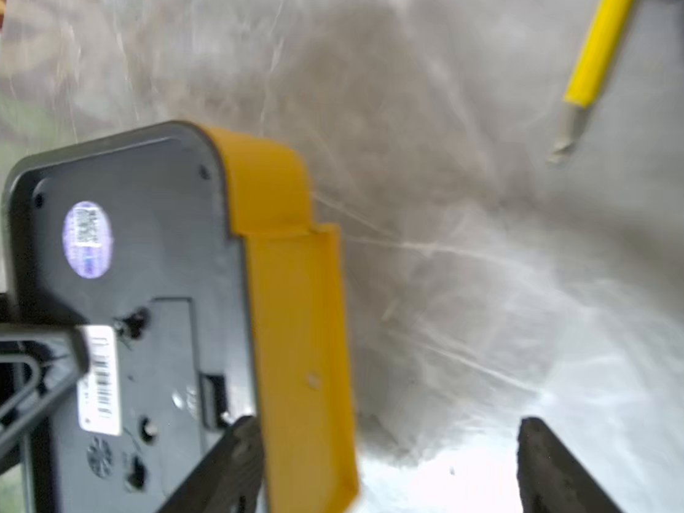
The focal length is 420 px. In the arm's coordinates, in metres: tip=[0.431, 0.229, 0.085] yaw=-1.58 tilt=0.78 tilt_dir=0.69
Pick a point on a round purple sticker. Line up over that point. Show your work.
Round purple sticker: pixel (86, 222)
Spot straight below the gripper: (490, 367)
Error right in the picture ≈ -0.107 m
Error up in the picture ≈ 0.049 m
Picture right, in the arm's axes = (cos(yaw), sin(yaw)) = (cos(-1.58), sin(-1.58)) = (-0.009, -1.000)
Picture up, in the arm's axes = (-sin(yaw), cos(yaw)) = (1.000, -0.009)
Move = error right · picture right + error up · picture up = -0.107 · (-0.009, -1.000) + 0.049 · (1.000, -0.009) = (0.050, 0.107) m
Goal = tip + move = (0.431, 0.229) + (0.050, 0.107) = (0.481, 0.336) m
Distance to move = √(0.050² + 0.107²) = 0.118 m
Lined up to begin with (within 0.02 m)? 0.118 ≥ 0.02, so no
